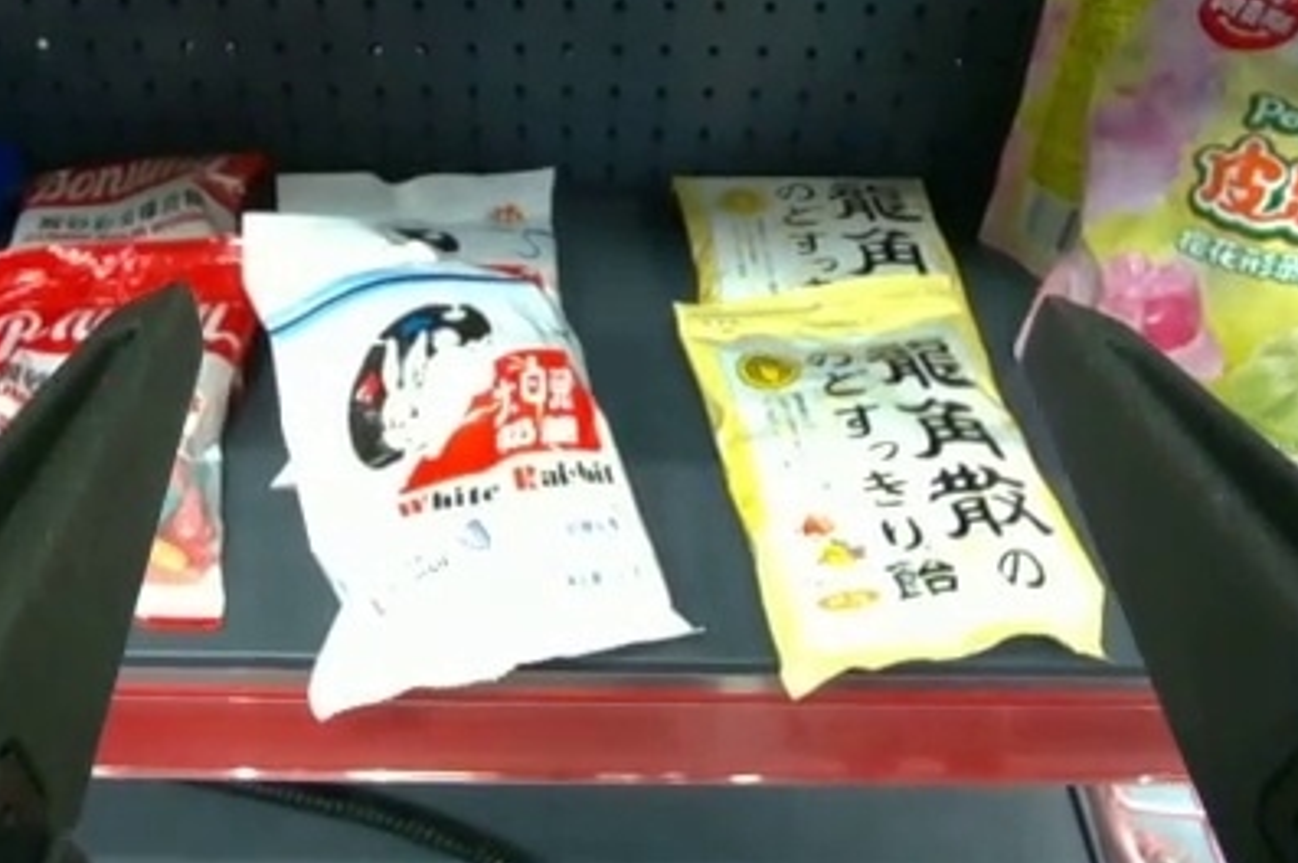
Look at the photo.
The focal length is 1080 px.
To grasp the white candy bag at pixel (446, 423), what opening width is needed in inches? Answer: About 4.2 inches.
Distance from the white candy bag at pixel (446, 423) to the green-pink bag at pixel (1296, 158) in inches? Answer: About 10.8 inches.
depth of the green-pink bag at pixel (1296, 158)
Give it in inches. Answer: About 12.8 inches.
Can you tell how far the white candy bag at pixel (446, 423) is from the camera in inches? Answer: About 14.0 inches.
